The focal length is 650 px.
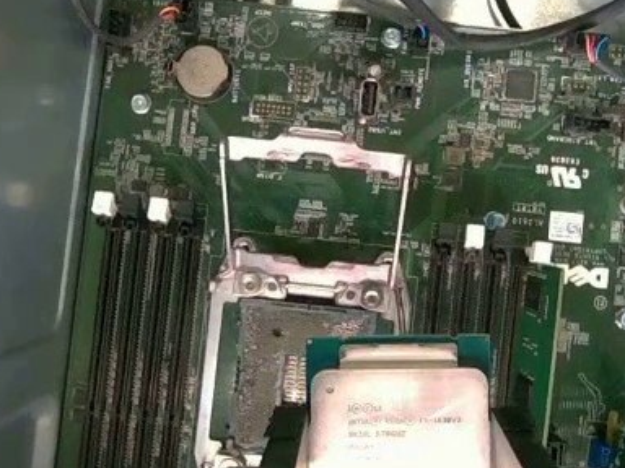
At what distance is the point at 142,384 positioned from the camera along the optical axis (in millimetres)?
255

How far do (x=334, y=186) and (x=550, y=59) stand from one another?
9.8 centimetres

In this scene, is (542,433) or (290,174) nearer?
(542,433)

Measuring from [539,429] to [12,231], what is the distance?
18.2 cm

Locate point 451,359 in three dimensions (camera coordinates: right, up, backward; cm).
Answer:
(3.4, -3.1, -16.0)

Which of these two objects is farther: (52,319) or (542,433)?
(52,319)

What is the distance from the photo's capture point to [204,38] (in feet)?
0.82

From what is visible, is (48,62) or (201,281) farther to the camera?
(201,281)

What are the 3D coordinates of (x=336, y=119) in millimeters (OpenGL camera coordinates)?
(9, 44, -248)

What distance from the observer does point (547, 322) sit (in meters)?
0.21

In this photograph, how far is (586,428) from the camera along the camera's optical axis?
0.24 meters

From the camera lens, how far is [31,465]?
0.26 metres

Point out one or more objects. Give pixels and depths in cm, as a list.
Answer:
- cpu cover [314,147]: 24.5 cm

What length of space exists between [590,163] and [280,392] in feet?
0.48

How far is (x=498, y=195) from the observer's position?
243 mm

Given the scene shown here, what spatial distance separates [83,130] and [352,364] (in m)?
0.15

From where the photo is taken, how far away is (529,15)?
0.25 m

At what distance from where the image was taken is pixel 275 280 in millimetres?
243
